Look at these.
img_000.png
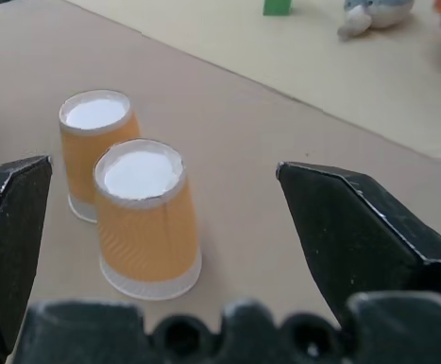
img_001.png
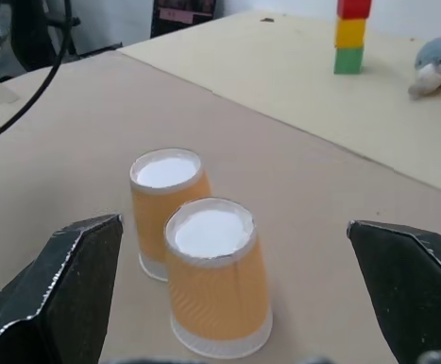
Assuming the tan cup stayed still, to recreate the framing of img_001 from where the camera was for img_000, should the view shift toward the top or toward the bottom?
toward the top
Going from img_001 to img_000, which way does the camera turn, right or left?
right
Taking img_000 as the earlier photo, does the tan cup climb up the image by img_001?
no
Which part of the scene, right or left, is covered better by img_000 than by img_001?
right
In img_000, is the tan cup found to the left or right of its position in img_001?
left
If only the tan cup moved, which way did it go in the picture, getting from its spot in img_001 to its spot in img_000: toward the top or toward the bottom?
toward the top
